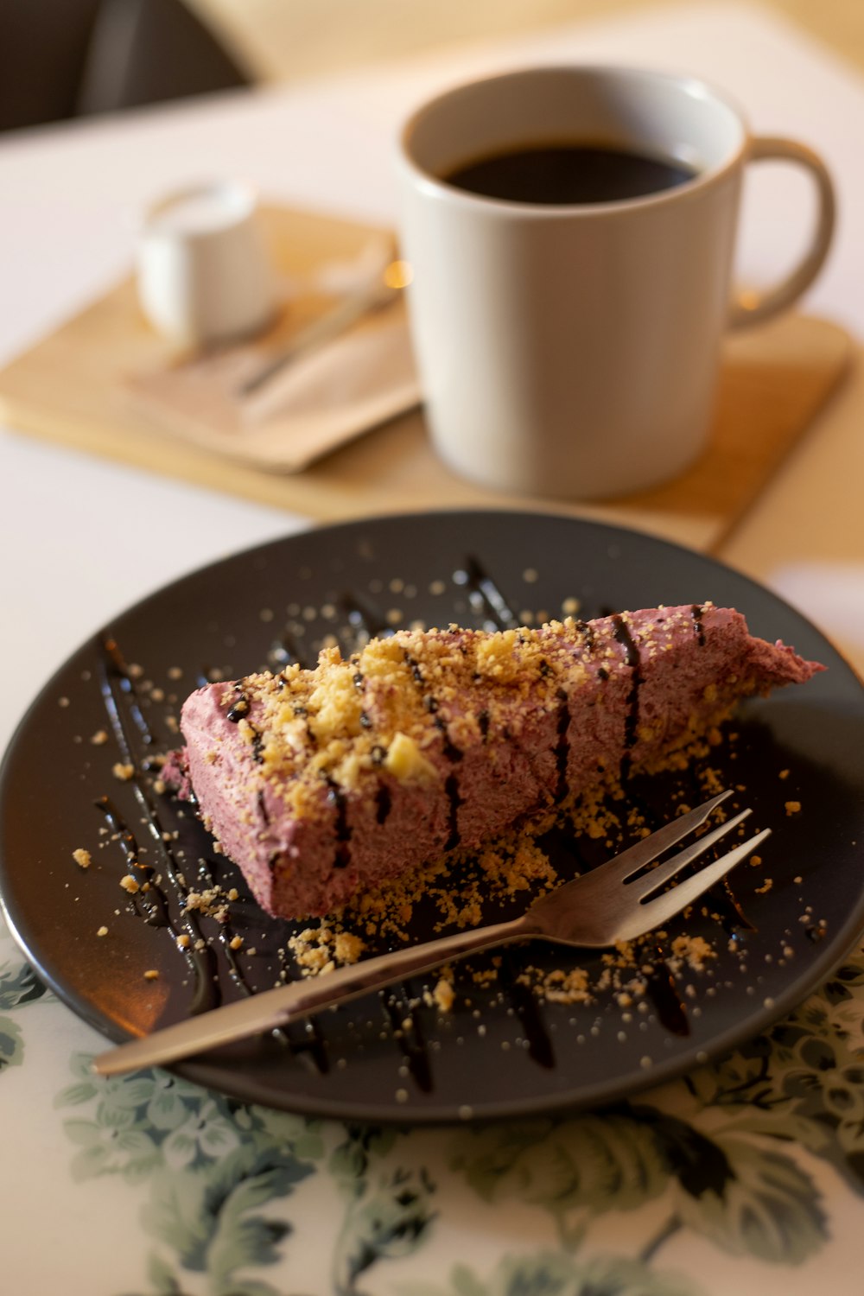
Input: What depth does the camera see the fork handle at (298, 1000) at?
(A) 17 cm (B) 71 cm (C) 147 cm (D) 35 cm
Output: (D)
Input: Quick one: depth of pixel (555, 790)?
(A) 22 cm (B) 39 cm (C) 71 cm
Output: (B)
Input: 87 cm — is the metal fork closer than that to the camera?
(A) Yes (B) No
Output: (A)
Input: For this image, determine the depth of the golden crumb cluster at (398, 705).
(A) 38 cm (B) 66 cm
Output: (A)
